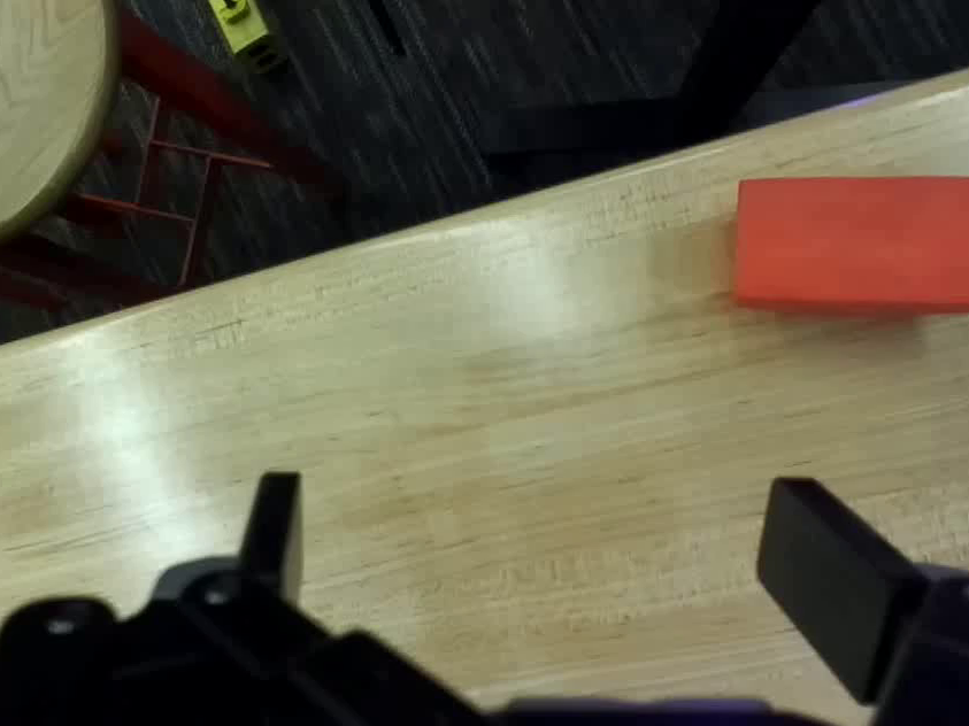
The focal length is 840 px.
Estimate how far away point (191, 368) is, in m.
0.339
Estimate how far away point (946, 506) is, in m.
0.283
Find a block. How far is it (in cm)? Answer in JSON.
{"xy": [856, 245], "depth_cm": 24.8}
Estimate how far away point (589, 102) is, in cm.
130.2
